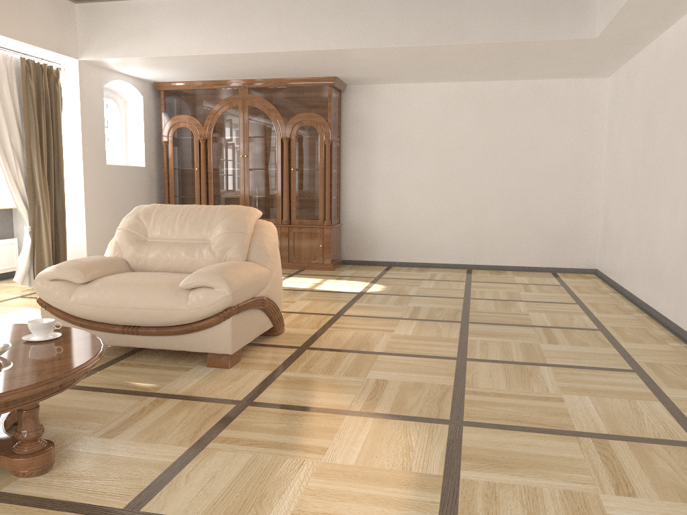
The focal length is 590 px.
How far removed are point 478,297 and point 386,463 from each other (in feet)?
11.7

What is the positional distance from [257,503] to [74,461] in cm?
79

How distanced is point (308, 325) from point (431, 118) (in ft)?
12.9

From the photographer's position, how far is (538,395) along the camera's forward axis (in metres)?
3.00

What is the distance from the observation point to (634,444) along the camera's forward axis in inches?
96.1

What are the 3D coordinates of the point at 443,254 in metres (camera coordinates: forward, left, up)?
(7.54, -1.27, 0.04)

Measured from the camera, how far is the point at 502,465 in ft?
7.38

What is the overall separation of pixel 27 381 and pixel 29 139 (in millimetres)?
4446

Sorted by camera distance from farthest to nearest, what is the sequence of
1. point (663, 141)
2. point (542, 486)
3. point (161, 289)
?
point (663, 141) → point (161, 289) → point (542, 486)

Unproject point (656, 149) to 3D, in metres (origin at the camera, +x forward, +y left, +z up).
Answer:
(4.95, -2.60, 0.90)

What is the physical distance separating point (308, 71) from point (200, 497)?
549cm

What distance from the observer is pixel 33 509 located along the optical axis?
192cm

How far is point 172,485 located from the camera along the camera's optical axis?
208 cm

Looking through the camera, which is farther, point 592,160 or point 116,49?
point 592,160

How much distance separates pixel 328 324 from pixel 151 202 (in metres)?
4.08

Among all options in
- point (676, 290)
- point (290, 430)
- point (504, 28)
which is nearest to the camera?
point (290, 430)

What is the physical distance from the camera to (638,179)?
5.47 meters

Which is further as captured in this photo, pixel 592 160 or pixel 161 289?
pixel 592 160

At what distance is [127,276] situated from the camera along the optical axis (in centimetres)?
363

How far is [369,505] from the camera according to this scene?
196 centimetres

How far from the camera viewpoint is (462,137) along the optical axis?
7318 mm

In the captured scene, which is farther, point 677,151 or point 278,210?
point 278,210

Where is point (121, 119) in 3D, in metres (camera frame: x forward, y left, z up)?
(7.28, 2.72, 1.70)
